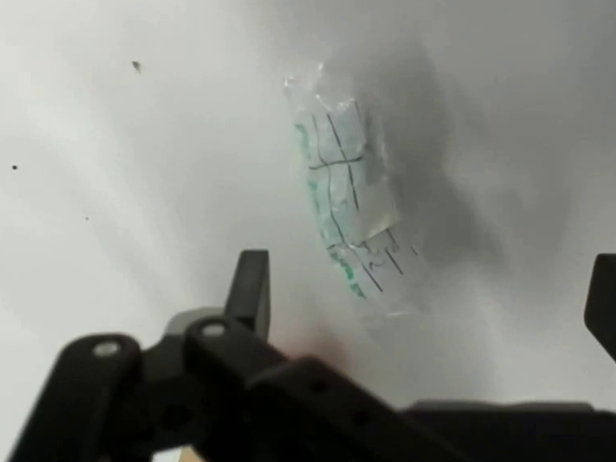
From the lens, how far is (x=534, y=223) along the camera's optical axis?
0.224 metres

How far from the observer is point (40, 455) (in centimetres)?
8.3

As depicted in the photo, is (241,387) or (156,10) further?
(156,10)

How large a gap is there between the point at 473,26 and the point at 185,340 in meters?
0.141

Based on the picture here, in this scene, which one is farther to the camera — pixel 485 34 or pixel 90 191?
pixel 90 191

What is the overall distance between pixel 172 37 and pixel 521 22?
0.113 metres

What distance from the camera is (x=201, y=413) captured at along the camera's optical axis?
116 mm

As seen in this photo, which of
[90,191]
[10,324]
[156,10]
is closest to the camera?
[156,10]

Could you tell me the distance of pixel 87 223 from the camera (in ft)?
0.730

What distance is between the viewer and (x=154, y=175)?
0.703ft

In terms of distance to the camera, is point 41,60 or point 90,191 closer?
point 41,60

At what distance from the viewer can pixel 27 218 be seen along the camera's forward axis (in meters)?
0.221

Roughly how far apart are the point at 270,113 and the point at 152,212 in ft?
0.191

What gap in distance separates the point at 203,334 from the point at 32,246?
0.467 feet

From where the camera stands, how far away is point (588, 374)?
0.260 meters

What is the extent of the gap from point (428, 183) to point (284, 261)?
6.3 centimetres

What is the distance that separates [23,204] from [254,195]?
0.084m

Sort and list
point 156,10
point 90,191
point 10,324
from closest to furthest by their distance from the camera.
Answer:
point 156,10, point 90,191, point 10,324

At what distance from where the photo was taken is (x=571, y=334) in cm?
24.9

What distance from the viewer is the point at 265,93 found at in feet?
0.659

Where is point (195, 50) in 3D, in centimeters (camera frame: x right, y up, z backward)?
(-3.7, 5.9, -19.4)

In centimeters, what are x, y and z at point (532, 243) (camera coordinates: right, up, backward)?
(8.7, -0.5, -22.9)

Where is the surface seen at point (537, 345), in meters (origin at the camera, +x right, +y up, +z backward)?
(0.098, -0.049, -0.252)
